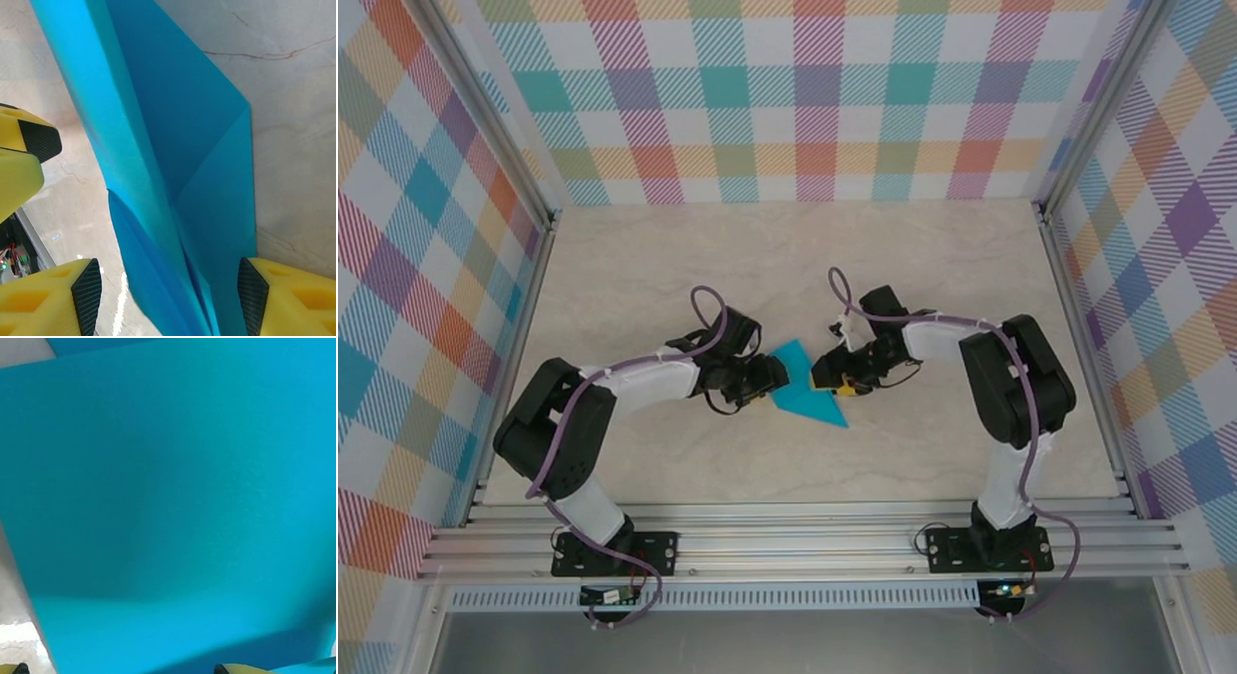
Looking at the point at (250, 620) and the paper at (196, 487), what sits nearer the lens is the paper at (196, 487).
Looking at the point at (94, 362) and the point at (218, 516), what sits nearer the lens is the point at (94, 362).
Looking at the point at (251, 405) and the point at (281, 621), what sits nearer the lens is the point at (251, 405).
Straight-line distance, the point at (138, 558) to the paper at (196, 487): 24mm.
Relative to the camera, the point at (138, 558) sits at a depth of 107mm.
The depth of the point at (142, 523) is 103mm.
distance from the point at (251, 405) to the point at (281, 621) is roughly 72mm
